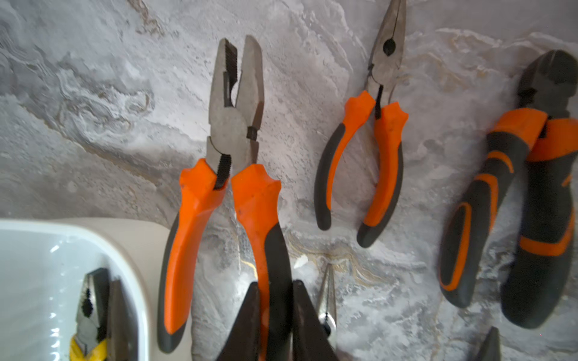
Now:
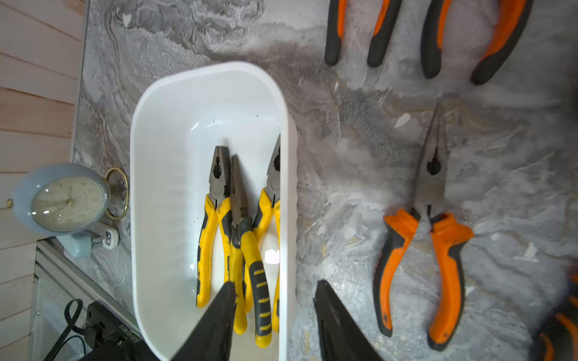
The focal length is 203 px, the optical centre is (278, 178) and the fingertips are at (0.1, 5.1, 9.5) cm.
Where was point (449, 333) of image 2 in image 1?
out of view
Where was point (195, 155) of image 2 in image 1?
[62, 270]
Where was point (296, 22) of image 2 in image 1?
[192, 131]
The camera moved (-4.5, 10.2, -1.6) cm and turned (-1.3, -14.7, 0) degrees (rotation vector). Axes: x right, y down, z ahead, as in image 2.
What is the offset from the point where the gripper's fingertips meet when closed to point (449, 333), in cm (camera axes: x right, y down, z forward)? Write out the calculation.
Same point in image 1: out of view, so can't triangulate
Depth ~ 14.6 cm
Right of the camera ~ 12.4 cm
Down from the camera ~ 10.4 cm
Offset = (right, down, depth) - fingertips = (12.4, 10.4, 14.6) - (0.1, 5.1, 9.5) = (12.3, 5.3, 5.1) cm
Between the fingers? no
